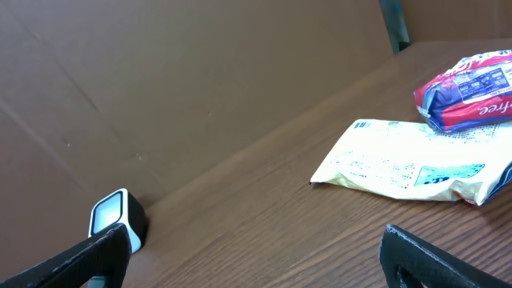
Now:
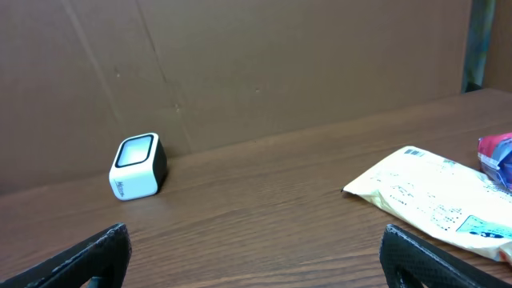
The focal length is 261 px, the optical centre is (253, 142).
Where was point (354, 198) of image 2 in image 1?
[323, 185]
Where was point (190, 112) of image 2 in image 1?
[152, 155]
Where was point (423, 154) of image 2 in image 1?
[369, 123]
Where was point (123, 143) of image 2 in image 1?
[94, 209]
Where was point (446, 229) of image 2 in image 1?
[405, 187]
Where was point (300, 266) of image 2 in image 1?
[288, 271]
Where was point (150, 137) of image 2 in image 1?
[119, 193]
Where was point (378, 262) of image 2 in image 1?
[357, 241]
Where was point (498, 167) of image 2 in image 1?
[428, 115]
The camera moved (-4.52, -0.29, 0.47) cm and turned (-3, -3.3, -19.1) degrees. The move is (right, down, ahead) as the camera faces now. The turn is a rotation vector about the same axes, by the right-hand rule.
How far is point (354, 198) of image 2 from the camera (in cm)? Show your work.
Same point in image 1: (323, 185)
Lens distortion: small
With the camera's turn undone = (323, 185) rotated by (3, 3.3, 19.1) degrees = (322, 195)
Parallax in x = 322 − 354 = -32 px
Pixels from centre = 322 − 253 = 69 px
Depth = (focal length × move right − pixels from centre × move ahead) ÷ parallax = (261 × (-4.52) − 69 × 0.47) ÷ (-32) = (-1179.72 − 32.43) ÷ (-32) = -1212.15 ÷ (-32) = 37.9 cm
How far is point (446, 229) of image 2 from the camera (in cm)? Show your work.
Same point in image 1: (405, 187)
Lens distortion: small
With the camera's turn undone = (405, 187) rotated by (3, 3.3, 19.1) degrees = (402, 225)
Parallax in x = 402 − 446 = -44 px
Pixels from centre = 402 − 253 = 149 px
Depth = (focal length × move right − pixels from centre × move ahead) ÷ parallax = (261 × (-4.52) − 149 × 0.47) ÷ (-44) = (-1179.72 − 70.03) ÷ (-44) = -1249.75 ÷ (-44) = 28.4 cm
